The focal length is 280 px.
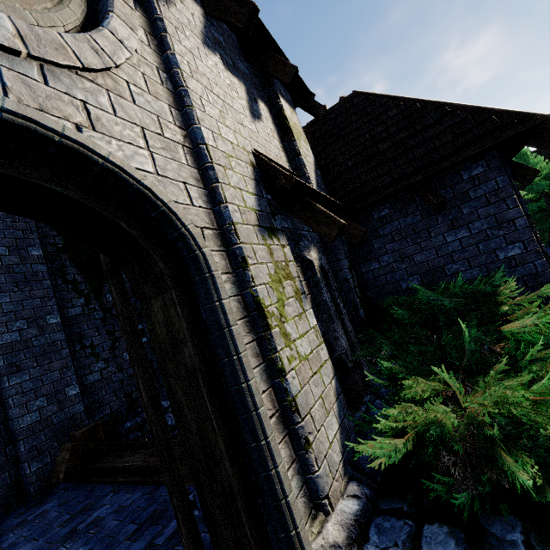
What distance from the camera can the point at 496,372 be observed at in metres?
2.21

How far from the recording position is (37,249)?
5809mm

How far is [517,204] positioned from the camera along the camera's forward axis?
4520 millimetres

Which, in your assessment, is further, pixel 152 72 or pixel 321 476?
pixel 152 72

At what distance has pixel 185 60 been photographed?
257 cm

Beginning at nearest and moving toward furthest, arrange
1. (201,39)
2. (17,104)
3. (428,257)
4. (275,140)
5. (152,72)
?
(17,104) < (152,72) < (201,39) < (275,140) < (428,257)

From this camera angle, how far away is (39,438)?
484 cm

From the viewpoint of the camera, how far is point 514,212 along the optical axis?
4523mm

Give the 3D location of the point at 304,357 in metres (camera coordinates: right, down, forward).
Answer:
(0.27, 0.75, 2.52)

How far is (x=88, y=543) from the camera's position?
9.53ft

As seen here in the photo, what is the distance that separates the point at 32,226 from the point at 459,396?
25.9ft

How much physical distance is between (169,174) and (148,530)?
3436mm

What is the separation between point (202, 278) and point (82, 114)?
115 cm

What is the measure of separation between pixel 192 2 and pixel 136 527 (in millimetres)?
5854

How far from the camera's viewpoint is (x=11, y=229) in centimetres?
556

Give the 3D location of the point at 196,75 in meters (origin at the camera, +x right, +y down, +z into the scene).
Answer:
(-0.76, -1.93, 2.65)

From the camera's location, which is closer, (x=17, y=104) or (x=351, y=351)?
(x=17, y=104)

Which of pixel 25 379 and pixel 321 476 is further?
pixel 25 379

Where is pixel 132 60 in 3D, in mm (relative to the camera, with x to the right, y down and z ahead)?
(-1089, -1642, 2105)

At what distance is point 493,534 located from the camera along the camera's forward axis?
5.66 ft

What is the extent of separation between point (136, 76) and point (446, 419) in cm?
345

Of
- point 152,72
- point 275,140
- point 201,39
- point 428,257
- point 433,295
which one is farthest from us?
point 428,257

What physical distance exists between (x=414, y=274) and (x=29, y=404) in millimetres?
7428
